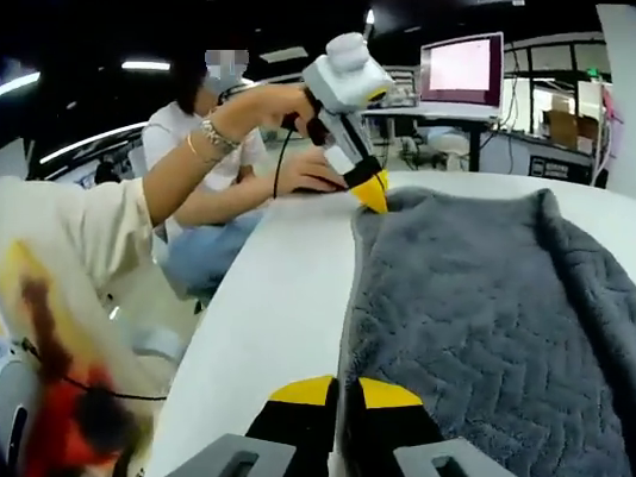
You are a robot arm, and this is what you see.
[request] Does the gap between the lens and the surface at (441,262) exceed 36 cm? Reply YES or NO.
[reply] NO
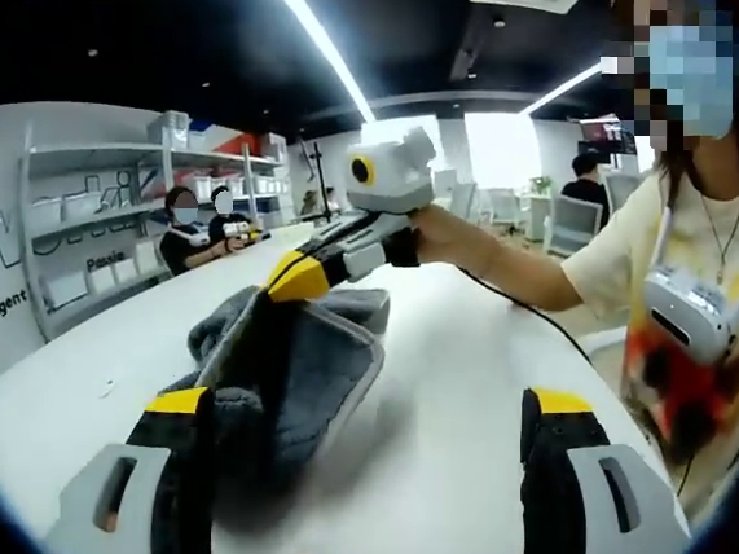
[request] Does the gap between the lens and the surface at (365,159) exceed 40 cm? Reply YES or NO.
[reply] NO
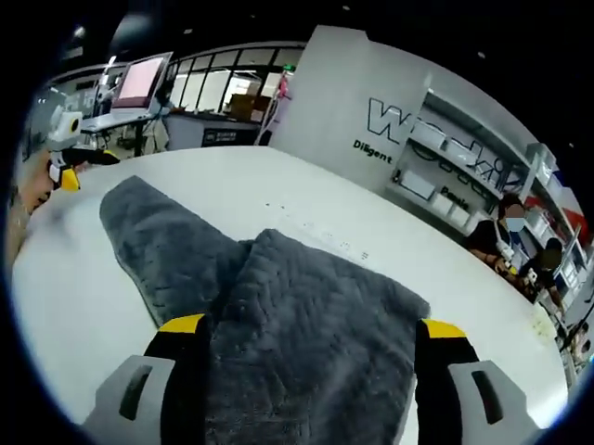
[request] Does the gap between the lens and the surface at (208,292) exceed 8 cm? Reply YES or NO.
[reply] YES
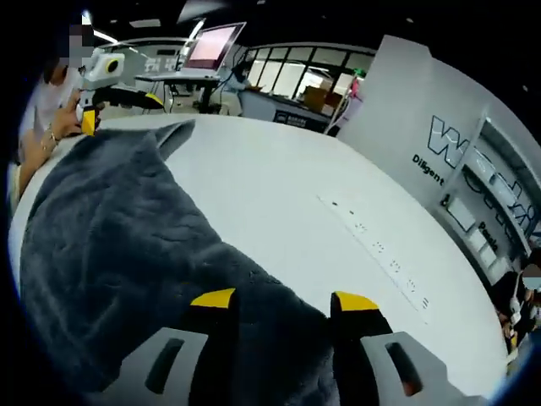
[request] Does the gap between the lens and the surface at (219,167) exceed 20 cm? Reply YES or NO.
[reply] YES
